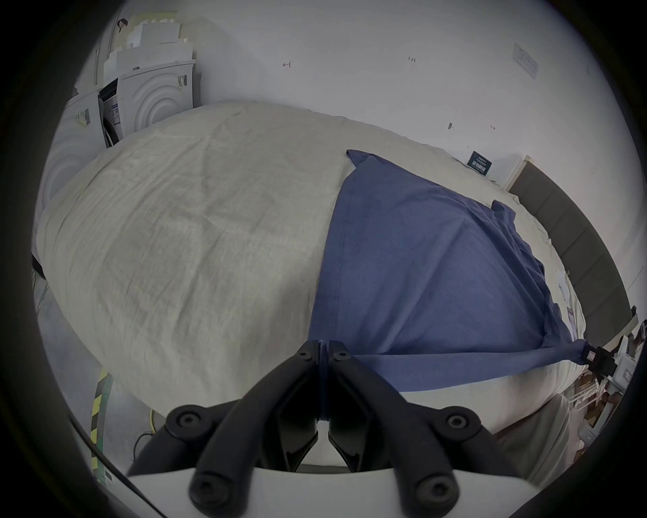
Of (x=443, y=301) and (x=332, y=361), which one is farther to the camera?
(x=443, y=301)

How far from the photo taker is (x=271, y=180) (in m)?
0.278

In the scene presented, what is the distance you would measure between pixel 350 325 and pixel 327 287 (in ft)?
0.137

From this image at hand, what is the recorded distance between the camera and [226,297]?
156 millimetres

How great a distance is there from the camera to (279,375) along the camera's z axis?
72 millimetres

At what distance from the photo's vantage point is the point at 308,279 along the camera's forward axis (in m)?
0.185

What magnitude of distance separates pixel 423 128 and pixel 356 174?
3.052ft

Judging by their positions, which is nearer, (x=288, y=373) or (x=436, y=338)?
(x=288, y=373)

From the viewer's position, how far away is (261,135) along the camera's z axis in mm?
398

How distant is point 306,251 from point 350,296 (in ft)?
0.226

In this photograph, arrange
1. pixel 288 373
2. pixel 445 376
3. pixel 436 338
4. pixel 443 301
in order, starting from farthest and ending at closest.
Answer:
pixel 443 301, pixel 436 338, pixel 445 376, pixel 288 373

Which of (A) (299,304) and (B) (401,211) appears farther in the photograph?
(B) (401,211)

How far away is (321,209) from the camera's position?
0.836 feet

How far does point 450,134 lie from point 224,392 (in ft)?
4.440

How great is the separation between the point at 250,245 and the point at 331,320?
0.115 m

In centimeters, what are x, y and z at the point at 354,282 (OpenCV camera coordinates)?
(3.0, 2.3, 18.8)

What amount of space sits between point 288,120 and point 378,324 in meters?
0.671

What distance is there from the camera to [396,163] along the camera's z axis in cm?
43.2

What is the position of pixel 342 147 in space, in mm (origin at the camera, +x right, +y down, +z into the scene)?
(47, -280, 422)

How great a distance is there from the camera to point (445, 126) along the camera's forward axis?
77.3 cm

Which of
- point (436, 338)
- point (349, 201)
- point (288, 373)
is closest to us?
point (288, 373)

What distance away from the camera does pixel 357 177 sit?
0.309m

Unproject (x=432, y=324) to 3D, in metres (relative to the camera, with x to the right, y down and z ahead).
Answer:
(0.115, 0.069, 0.174)
